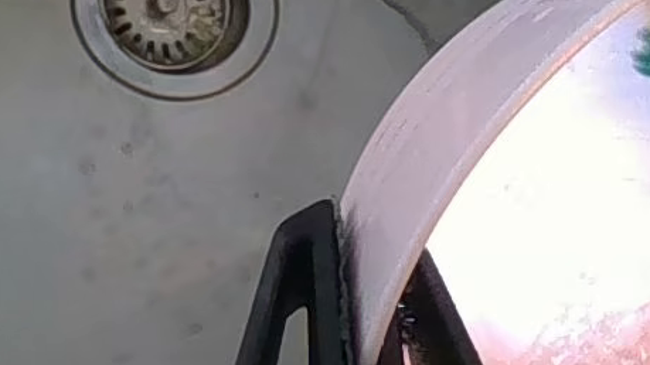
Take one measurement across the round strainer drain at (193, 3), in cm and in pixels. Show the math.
Physical size ≈ 11.7 cm
Opposite edges: (71, 3), (276, 3)
Size in the image = 276 - 71 = 205 px
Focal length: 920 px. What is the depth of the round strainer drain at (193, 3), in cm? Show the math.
Distance from the camera = focal length * physical size / size in the image = 920 * 11.7 / 205 = 52.5 cm
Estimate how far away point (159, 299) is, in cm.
48.4
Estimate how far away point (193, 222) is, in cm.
49.5
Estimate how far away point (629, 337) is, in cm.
17.7
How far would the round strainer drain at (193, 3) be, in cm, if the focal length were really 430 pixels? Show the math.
Distance from the camera = focal length * physical size / size in the image = 430 * 11.7 / 205 = 24.5 cm
